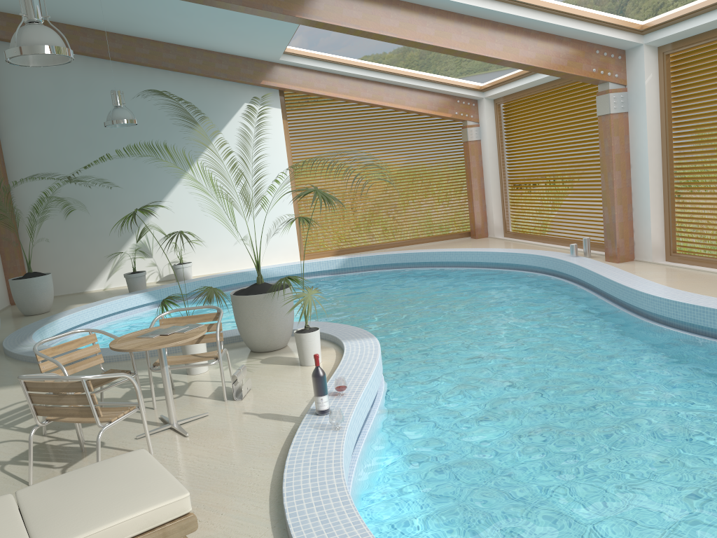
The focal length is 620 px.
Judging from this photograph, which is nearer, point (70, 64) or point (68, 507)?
point (68, 507)

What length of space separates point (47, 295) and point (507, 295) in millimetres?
7589

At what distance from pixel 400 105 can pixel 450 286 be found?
490 cm

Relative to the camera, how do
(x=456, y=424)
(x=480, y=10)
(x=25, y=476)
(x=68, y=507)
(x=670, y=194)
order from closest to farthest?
(x=68, y=507) → (x=25, y=476) → (x=456, y=424) → (x=480, y=10) → (x=670, y=194)

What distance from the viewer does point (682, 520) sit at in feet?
10.8

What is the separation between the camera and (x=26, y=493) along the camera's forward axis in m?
2.92

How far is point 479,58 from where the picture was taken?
8.55 m

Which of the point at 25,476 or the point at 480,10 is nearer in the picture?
the point at 25,476

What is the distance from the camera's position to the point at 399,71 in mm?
12738

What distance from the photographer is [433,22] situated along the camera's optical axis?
8.17m

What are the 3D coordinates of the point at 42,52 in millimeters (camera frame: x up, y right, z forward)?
(1669, -2435, 4783)

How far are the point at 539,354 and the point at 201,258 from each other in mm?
8497

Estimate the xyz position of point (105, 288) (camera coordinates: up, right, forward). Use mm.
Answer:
(-391, -5135, 12597)

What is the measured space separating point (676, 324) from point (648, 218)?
2.73m

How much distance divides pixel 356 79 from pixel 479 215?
159 inches

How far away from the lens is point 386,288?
10.7m

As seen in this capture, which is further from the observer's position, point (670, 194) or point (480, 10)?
point (670, 194)

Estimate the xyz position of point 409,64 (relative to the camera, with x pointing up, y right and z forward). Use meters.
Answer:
(6.39, 1.61, 19.43)

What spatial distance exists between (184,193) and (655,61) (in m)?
8.83

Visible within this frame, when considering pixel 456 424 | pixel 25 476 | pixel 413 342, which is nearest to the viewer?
pixel 25 476

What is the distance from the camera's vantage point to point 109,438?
465cm

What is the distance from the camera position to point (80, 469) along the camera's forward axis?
311 cm

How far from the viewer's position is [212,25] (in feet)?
34.1
